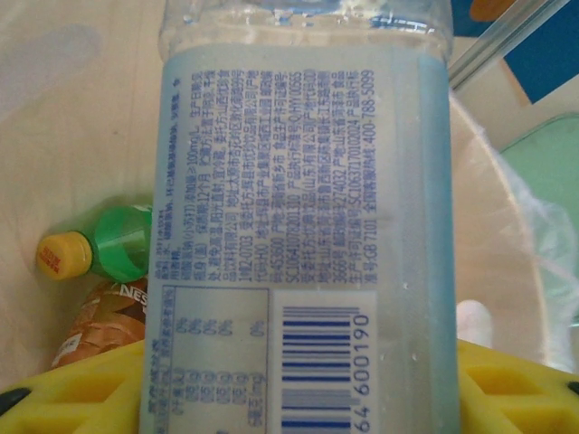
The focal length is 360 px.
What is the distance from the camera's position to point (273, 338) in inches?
2.10

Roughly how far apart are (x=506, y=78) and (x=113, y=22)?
65.1 centimetres

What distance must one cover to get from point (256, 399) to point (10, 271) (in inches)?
8.12

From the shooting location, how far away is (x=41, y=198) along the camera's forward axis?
0.205 metres

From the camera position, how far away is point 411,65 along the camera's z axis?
6.0 centimetres

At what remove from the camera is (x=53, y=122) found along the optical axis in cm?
18.0

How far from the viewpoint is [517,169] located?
0.499 m

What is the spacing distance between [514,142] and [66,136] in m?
0.542

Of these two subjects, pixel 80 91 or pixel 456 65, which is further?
pixel 456 65

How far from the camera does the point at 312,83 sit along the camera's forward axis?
60 millimetres

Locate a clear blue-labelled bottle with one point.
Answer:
(303, 227)

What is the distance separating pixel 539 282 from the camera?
0.164 metres

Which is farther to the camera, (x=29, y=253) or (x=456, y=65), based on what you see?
(x=456, y=65)

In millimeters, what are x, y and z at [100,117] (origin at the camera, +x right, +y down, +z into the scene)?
(-110, -58, 206)

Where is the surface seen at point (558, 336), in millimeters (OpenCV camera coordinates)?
(118, 53, 154)

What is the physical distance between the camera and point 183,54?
0.061m

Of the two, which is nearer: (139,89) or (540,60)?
(139,89)

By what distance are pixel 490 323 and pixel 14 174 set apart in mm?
248
